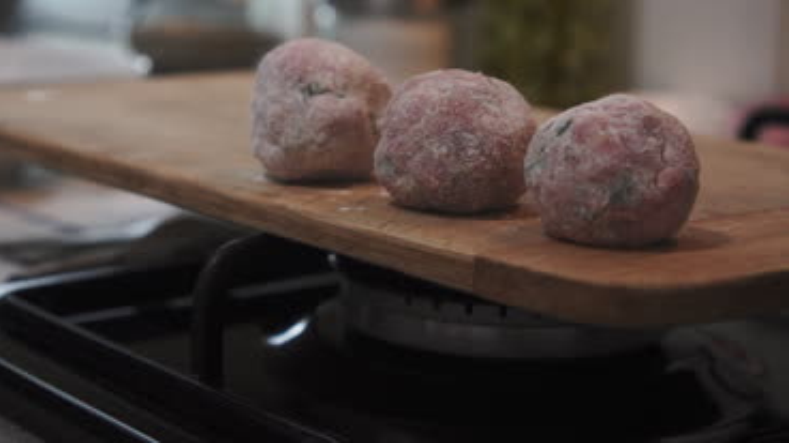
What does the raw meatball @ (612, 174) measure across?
To fit around the raw meatball @ (612, 174), the fingers should spread 4.0 cm.
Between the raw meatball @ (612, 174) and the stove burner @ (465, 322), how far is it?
Between the stove burner @ (465, 322) and the raw meatball @ (612, 174), the distance is 8.2 cm.
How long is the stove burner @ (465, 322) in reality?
End to end, the stove burner @ (465, 322) spans about 8.5 cm.
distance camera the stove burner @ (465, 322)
Along the camera's viewing axis, the stove burner @ (465, 322) is 53.0 cm out.
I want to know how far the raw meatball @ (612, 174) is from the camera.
The raw meatball @ (612, 174) sits 46.4 cm from the camera.
